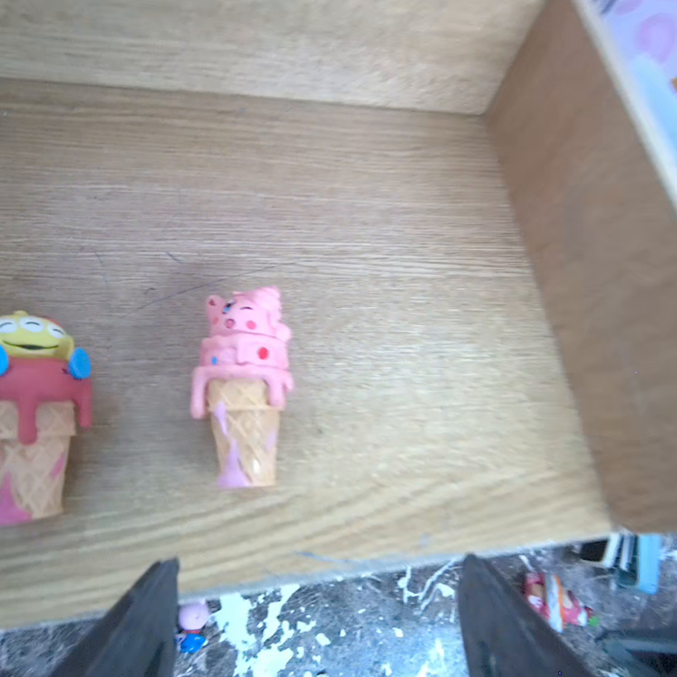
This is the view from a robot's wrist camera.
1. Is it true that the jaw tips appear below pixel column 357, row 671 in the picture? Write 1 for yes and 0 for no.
0
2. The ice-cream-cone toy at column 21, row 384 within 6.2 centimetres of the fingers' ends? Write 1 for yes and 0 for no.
0
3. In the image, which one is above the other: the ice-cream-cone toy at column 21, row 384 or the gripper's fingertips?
the ice-cream-cone toy at column 21, row 384
